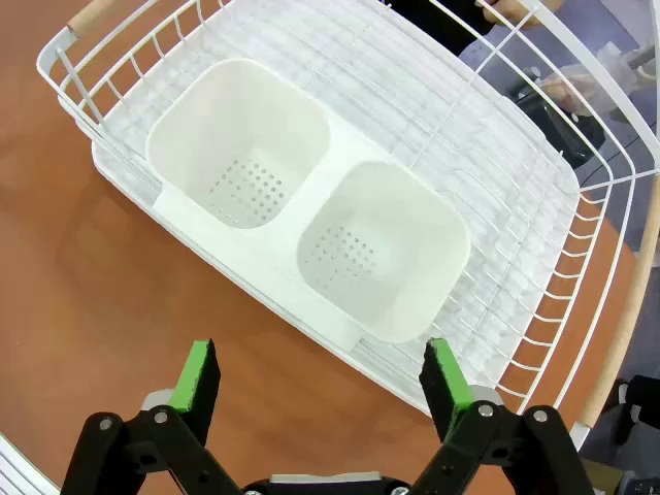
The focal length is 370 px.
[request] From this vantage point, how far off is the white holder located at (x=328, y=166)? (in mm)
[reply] The depth is 307 mm.
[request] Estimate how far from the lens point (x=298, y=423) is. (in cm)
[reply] About 29.0 cm.
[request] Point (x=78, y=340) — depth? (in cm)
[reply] Roughly 26.5 cm.
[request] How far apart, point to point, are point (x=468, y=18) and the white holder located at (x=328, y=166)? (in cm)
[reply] About 47.9 cm apart.
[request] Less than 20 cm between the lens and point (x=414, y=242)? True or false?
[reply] false
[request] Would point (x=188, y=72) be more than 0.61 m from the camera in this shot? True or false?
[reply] false
